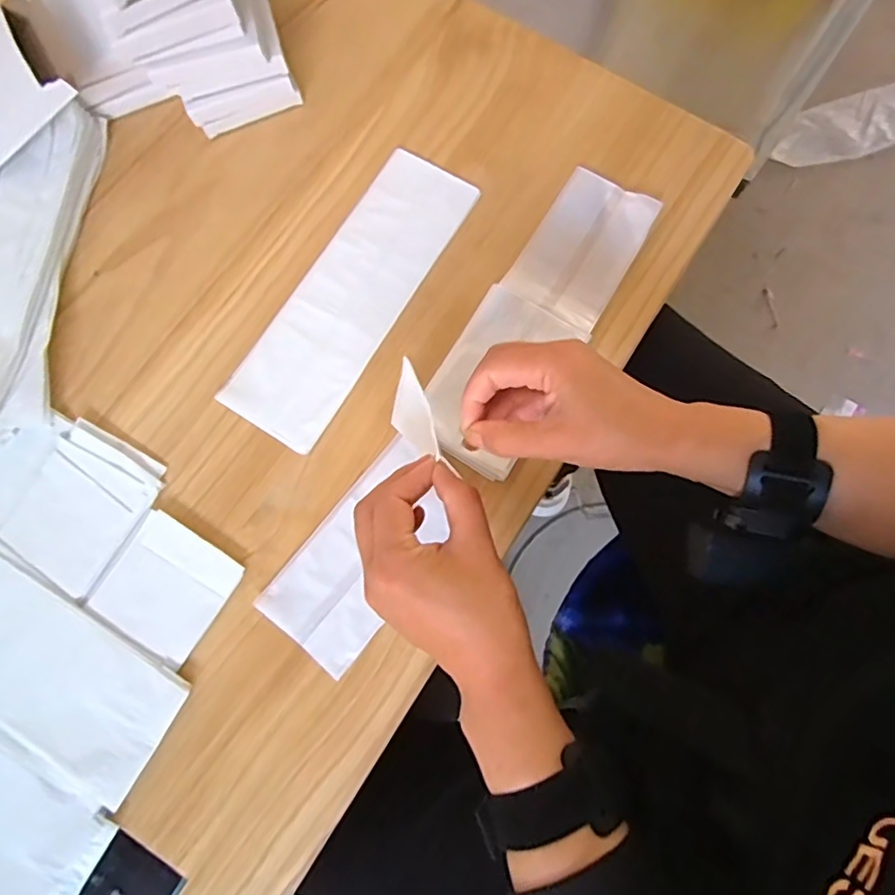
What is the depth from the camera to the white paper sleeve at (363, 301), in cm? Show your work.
Edge pixels: (435, 164), (260, 428)
Real size across the view ≈ 24.7 cm
Size in the image = √((435 - 260)² + (428 - 164)²) = 317 px
Focal length ≈ 580 px
Depth = focal length × real size / size in the image = 580 × 24.7 / 317 = 45.2 cm
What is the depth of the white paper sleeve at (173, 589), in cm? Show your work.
Edge pixels: (200, 537), (128, 639)
Real size across the view ≈ 8.6 cm
Size in the image = √((200 - 128)² + (639 - 537)²) = 125 px
Depth = focal length × real size / size in the image = 580 × 8.6 / 125 = 39.9 cm
